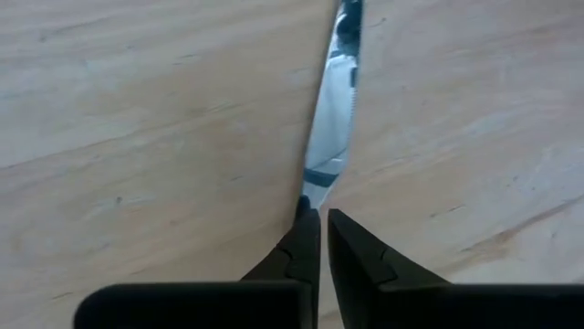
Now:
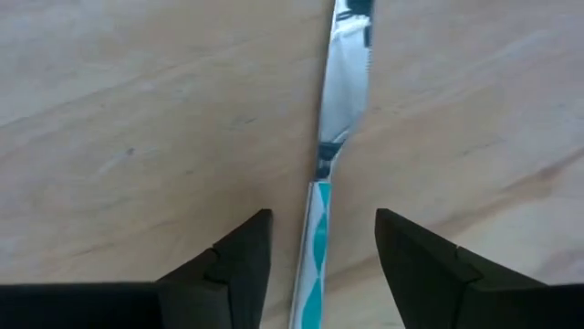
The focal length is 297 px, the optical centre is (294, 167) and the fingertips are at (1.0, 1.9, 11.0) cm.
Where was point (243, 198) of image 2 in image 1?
[225, 249]
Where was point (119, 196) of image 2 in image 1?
[103, 241]
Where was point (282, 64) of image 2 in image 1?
[271, 127]
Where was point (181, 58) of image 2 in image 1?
[177, 118]
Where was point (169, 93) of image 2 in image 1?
[163, 148]
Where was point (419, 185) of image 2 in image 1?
[390, 241]
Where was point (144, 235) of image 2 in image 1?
[126, 280]
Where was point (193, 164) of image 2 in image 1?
[179, 216]
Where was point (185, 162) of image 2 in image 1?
[171, 213]
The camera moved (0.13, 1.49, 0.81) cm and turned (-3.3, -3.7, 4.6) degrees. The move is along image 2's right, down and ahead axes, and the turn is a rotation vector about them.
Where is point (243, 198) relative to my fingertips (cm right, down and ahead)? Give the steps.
Match in image 1: (225, 249)
Lens distortion: small
With the camera's turn undone = (225, 249) rotated by (3.3, 3.7, -4.6) degrees = (252, 234)
Disparity in y = 234 - 198 = 36 px
Pixels from centre = 234 - 167 = 67 px
Depth = (focal length * move down - pixels from centre * move ahead) / disparity = (297 * 1.49 - 67 * 0.81) / 36 = (442.53 - 54.27) / 36 = 388.26 / 36 = 10.8 cm
Right of the camera = (x - centre x) * depth / focal length = (243 - 294) * 10.8 / 297 = -1.9 cm
Down from the camera = (y - centre y) * depth / focal length = (198 - 167) * 10.8 / 297 = 1.1 cm
From the fingertips = (right, down, depth) - fingertips = (-1.9, 1.1, 10.8) - (1.0, 1.9, 11.0) = (-2.9, -0.8, -0.2) cm
Between the fingers? maybe
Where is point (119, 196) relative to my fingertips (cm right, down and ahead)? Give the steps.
Match in image 1: (103, 241)
Lens distortion: small
With the camera's turn undone = (103, 241) rotated by (3.3, 3.7, -4.6) degrees = (137, 234)
Disparity in y = 234 - 196 = 38 px
Pixels from centre = 234 - 167 = 67 px
Depth = (focal length * move down - pixels from centre * move ahead) / disparity = (297 * 1.49 - 67 * 0.81) / 38 = (442.53 - 54.27) / 38 = 388.26 / 38 = 10.2 cm
Right of the camera = (x - centre x) * depth / focal length = (119 - 294) * 10.2 / 297 = -6.0 cm
Down from the camera = (y - centre y) * depth / focal length = (196 - 167) * 10.2 / 297 = 1.0 cm
From the fingertips = (right, down, depth) - fingertips = (-6.0, 1.0, 10.2) - (1.0, 1.9, 11.0) = (-7.0, -0.9, -0.8) cm
Between the fingers? no
